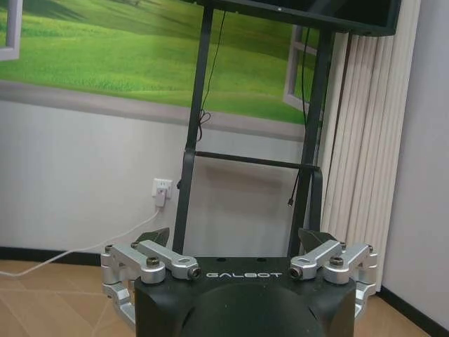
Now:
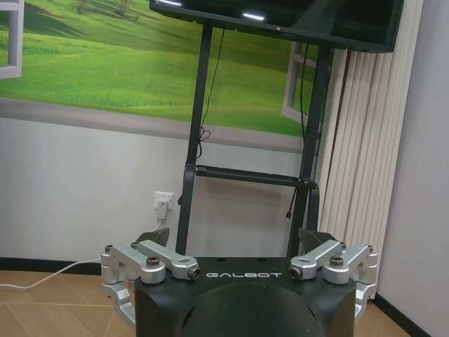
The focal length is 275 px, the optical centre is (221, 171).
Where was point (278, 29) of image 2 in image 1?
[279, 9]
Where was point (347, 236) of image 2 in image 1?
[351, 226]
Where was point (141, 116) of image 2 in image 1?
[140, 101]
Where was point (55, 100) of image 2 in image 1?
[52, 83]
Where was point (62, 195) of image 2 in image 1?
[57, 181]
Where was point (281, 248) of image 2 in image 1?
[283, 238]
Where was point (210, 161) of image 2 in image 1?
[210, 148]
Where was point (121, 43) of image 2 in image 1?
[121, 27]
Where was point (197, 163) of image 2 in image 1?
[197, 148]
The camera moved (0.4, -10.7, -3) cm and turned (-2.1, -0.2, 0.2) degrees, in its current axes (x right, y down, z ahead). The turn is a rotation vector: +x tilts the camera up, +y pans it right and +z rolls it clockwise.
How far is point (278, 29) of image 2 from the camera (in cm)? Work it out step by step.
Same point in image 1: (279, 9)
Lens distortion: small
With the camera's turn undone = (279, 9) rotated by (2.1, 0.2, -0.2) degrees = (281, -5)
Disparity in y = -5 - 29 = -34 px
Pixels from centre = -5 - 171 = -176 px
Depth = (focal length × move down - pixels from centre × move ahead) / disparity = (275 × (-10.7) - (-176) × (-3)) / (-34) = (-2942.5 - 528) / (-34) = -3470.5 / (-34) = 102.1 cm
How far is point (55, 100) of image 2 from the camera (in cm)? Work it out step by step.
Same point in image 1: (52, 83)
Lens distortion: small
With the camera's turn undone = (52, 83) rotated by (2.1, 0.2, -0.2) degrees = (51, 73)
Disparity in y = 73 - 100 = -27 px
Pixels from centre = 73 - 171 = -98 px
Depth = (focal length × move down - pixels from centre × move ahead) / disparity = (275 × (-10.7) - (-98) × (-3)) / (-27) = (-2942.5 - 294) / (-27) = -3236.5 / (-27) = 119.9 cm
